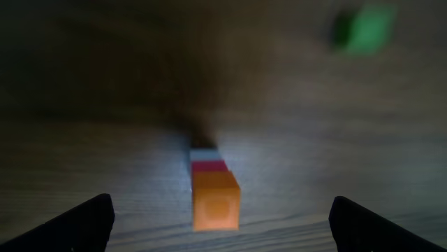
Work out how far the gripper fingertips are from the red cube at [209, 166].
About 7.0 cm
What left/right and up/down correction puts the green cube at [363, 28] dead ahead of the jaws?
11.2 cm right, 6.6 cm up
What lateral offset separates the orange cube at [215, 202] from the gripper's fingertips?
0.4 cm left
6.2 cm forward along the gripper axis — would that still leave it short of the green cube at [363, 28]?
Yes
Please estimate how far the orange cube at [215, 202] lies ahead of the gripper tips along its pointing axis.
About 2.6 cm
